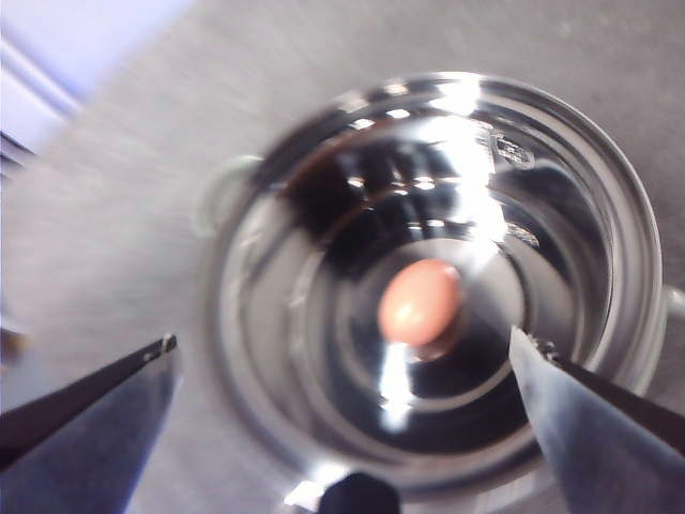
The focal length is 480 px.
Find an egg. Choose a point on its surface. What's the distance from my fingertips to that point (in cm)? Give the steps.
Where the fingertips would meet: pixel (350, 348), depth ≈ 13.4 cm
Egg: pixel (417, 303), depth ≈ 28.6 cm
Ahead = object depth - fingertip depth = 28.6 - 13.4 = 15.2 cm
Right of the fingertips ≈ 4.0 cm
Down from the fingertips ≈ 0.3 cm
Straight-line distance = sqrt(ahead^2 + right^2 + down^2) = sqrt(15.2^2 + 4.0^2 + 0.3^2) = 15.7 cm
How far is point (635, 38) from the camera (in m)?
0.418
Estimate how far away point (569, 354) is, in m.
0.268
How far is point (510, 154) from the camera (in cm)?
27.5
